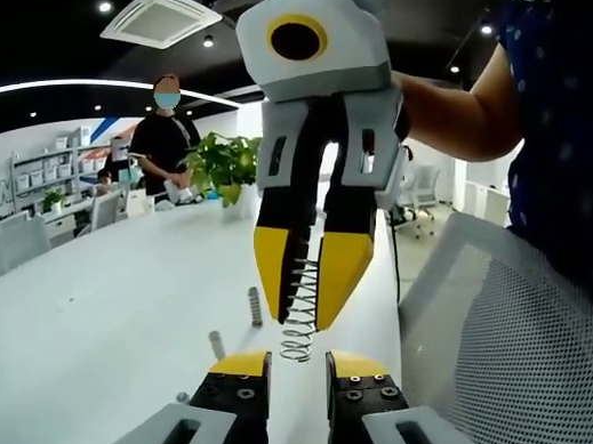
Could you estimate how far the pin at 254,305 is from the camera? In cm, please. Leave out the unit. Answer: 29.6
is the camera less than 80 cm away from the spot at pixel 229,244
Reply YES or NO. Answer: YES.
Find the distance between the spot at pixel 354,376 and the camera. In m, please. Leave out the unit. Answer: 0.078
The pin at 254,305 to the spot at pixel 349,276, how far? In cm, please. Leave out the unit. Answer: 22.5
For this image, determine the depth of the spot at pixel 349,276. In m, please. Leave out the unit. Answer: 0.103
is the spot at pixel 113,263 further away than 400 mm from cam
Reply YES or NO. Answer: YES.
